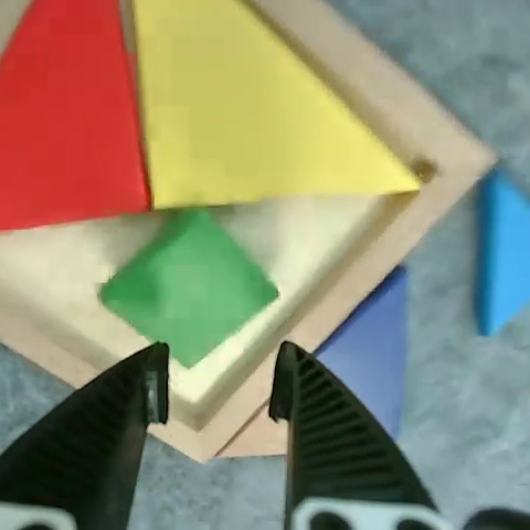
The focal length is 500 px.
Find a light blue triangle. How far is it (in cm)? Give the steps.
Pixel: (509, 254)
Endpoints: (508, 177), (508, 320)
Span in pixels = 320 - 177 = 143 px
Actual span: about 4.1 cm
Depth = focal length * actual span / span in pixels = 500 * 4.1 / 143 = 14.3 cm
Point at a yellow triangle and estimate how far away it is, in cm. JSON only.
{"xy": [245, 112], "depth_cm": 12.0}
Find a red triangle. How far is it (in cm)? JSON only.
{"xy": [46, 133], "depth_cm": 12.1}
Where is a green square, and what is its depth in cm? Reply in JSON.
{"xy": [190, 284], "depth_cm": 13.2}
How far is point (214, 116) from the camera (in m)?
0.12
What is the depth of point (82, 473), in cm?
8.4
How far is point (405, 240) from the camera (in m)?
0.13
